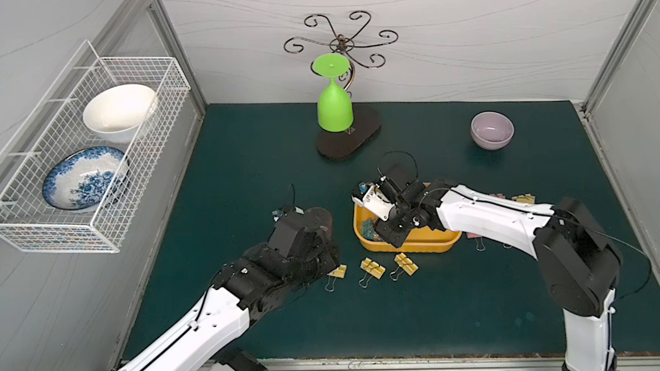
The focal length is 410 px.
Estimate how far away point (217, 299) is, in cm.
53.2
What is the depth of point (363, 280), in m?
0.891
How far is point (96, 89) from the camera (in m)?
0.757
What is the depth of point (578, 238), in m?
0.560
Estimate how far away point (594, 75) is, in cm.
121.3
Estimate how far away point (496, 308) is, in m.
0.864
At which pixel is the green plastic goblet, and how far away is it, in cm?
(335, 108), 91.4 cm
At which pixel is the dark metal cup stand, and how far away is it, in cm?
(319, 39), 93.9 cm
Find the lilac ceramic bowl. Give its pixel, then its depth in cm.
(491, 130), 114.6 cm
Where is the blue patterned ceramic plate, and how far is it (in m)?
(89, 173), 0.666 m
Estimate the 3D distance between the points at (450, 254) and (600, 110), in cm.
70.0
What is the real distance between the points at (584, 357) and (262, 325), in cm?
48.3
